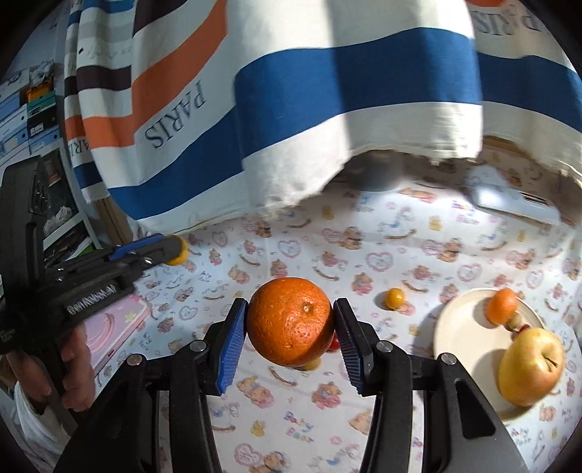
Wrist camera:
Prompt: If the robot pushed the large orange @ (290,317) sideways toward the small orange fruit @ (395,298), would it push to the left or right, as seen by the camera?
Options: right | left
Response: right

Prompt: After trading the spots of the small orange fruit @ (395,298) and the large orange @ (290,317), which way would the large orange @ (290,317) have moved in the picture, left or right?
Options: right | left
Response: right

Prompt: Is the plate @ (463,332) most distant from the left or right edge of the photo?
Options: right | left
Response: left

